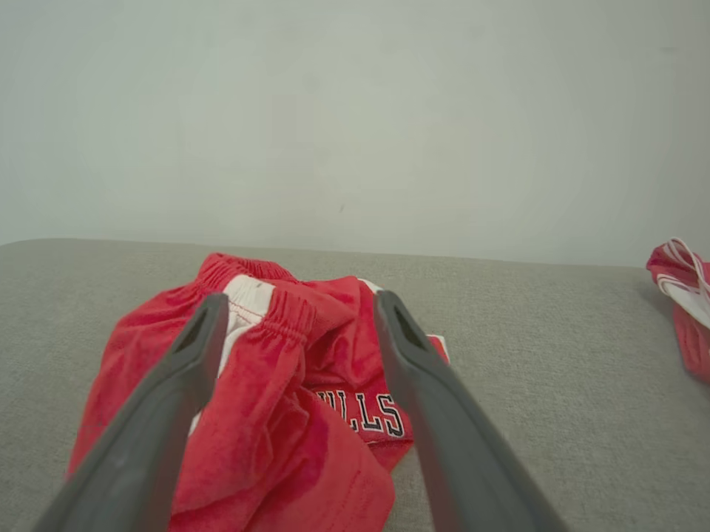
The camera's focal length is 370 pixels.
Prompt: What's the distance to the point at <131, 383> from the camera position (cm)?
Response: 14.4 centimetres

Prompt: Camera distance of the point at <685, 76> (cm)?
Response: 45.2 centimetres

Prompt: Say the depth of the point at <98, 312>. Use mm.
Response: 305 millimetres

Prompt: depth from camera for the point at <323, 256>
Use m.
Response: 0.424 metres

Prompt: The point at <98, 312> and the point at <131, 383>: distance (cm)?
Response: 21.3 centimetres

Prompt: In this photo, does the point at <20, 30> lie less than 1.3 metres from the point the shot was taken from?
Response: yes

